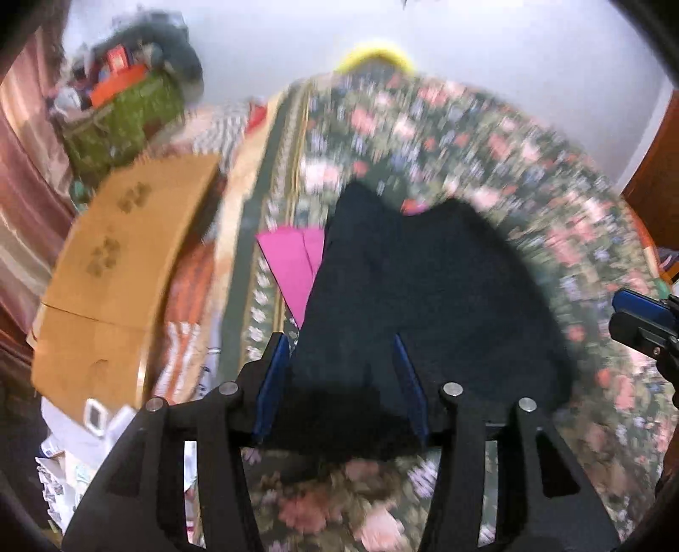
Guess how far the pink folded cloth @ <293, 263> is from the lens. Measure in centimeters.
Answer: About 25.3 centimeters.
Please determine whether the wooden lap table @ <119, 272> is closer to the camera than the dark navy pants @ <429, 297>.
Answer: no
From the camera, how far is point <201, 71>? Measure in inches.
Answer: I'd estimate 33.7 inches.
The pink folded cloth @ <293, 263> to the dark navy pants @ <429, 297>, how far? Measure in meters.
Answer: About 0.131 meters.
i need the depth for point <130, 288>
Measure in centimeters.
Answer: Close to 27.4 centimeters.
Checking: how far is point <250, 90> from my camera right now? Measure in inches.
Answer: Somewhere near 39.7 inches.
